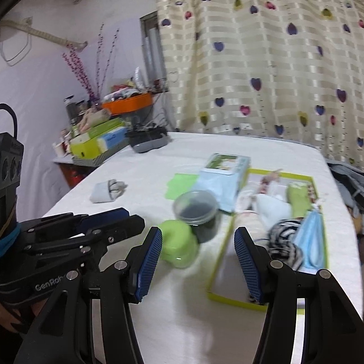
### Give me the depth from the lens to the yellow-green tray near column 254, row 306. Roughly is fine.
Maybe 15 centimetres.

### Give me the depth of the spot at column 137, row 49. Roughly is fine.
Maybe 79 centimetres.

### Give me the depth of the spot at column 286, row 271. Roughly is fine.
Maybe 6 centimetres.

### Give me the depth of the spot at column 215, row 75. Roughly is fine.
Maybe 65 centimetres.

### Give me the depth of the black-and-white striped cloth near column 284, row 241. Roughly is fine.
Maybe 18 centimetres.

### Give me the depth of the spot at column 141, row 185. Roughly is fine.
Maybe 44 centimetres.

